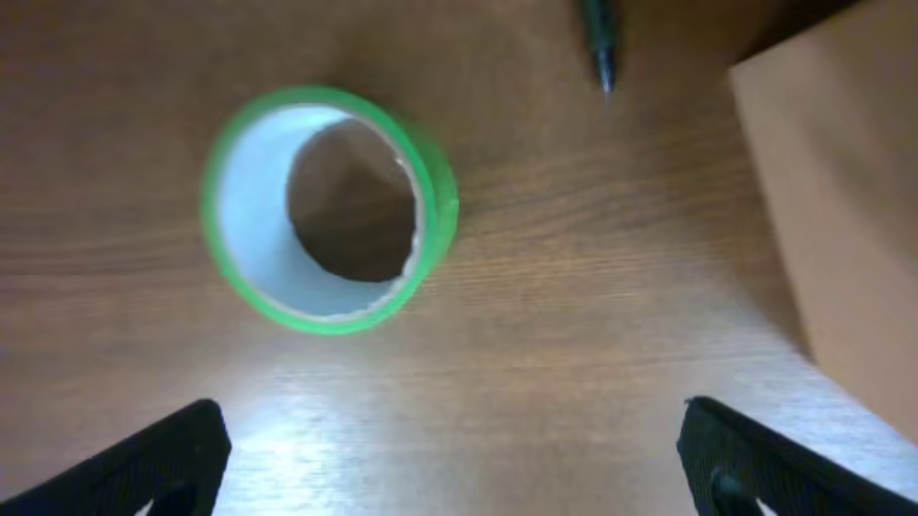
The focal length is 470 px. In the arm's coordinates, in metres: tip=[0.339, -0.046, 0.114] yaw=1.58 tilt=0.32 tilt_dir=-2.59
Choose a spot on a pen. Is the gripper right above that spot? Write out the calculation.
Pen: at (600, 48)
Where the gripper would land: (504, 285)
Offset right in the picture ~ 0.036 m
Offset up in the picture ~ 0.100 m
Picture right, in the arm's axes = (cos(yaw), sin(yaw)) = (cos(1.58), sin(1.58)) = (-0.009, 1.000)
Picture up, in the arm's axes = (-sin(yaw), cos(yaw)) = (-1.000, -0.009)
Move = offset right * picture right + offset up * picture up = 0.036 * (-0.009, 1.000) + 0.100 * (-1.000, -0.009) = (-0.100, 0.035) m
Goal = tip + move = (0.339, -0.046) + (-0.100, 0.035) = (0.239, -0.011) m
Distance to move = sqrt((-0.100)**2 + 0.035**2) = 0.106 m
Lined up (within 0.02 m)? 0.106 >= 0.02, so no
